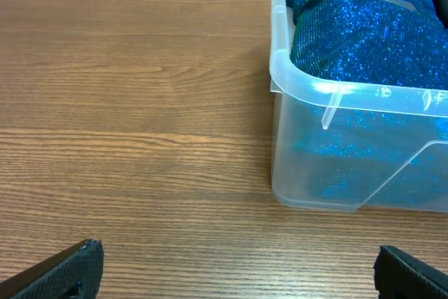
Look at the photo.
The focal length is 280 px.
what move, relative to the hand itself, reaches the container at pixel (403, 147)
10.1 centimeters to the right, 0.2 centimeters up and 8.5 centimeters forward
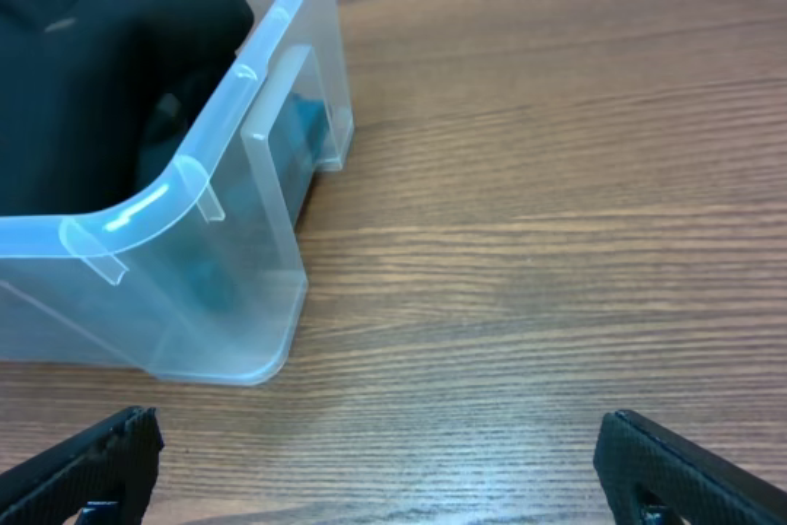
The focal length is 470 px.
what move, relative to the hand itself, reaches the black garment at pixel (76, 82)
15.3 centimeters to the left, 5.5 centimeters up and 18.0 centimeters forward
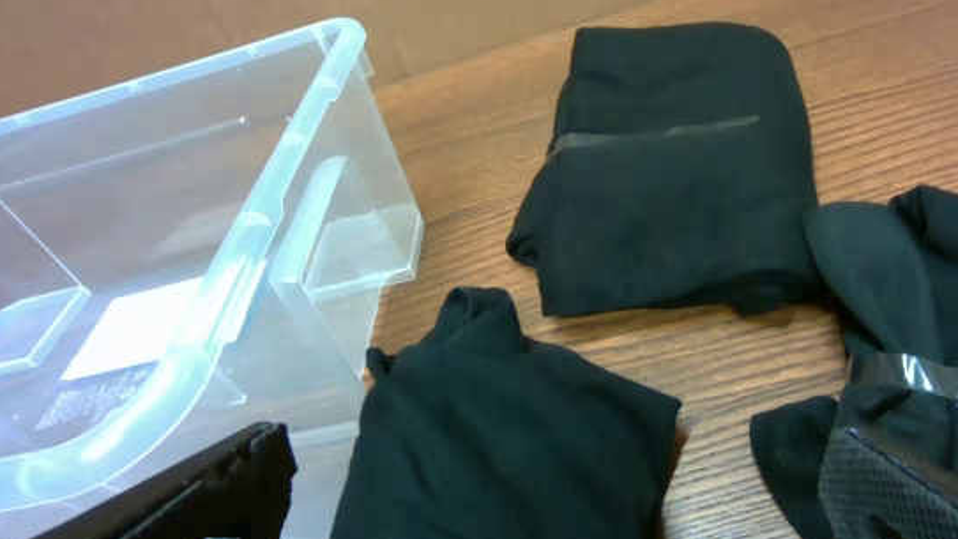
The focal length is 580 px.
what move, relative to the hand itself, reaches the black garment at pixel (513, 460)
1.6 centimeters to the left, 8.4 centimeters down and 8.3 centimeters forward
